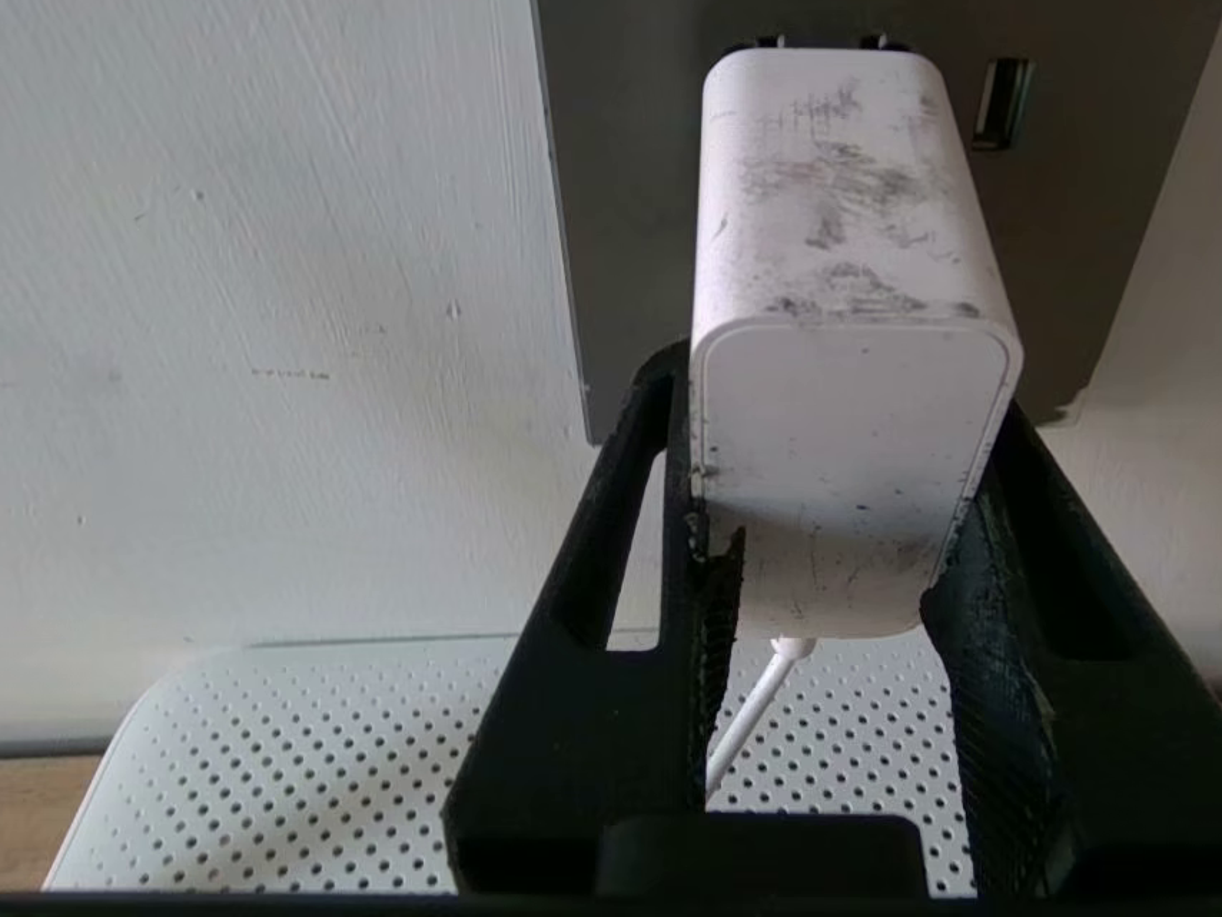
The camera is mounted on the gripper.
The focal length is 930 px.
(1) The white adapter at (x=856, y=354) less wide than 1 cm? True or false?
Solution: false
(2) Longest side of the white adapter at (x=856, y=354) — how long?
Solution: 7.0 cm
